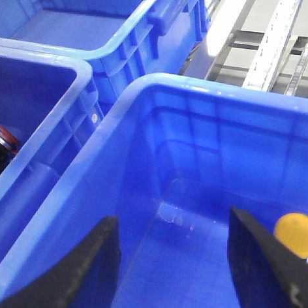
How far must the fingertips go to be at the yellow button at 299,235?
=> 7in
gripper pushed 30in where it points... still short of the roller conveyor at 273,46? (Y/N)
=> N
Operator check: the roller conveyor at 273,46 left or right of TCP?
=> right
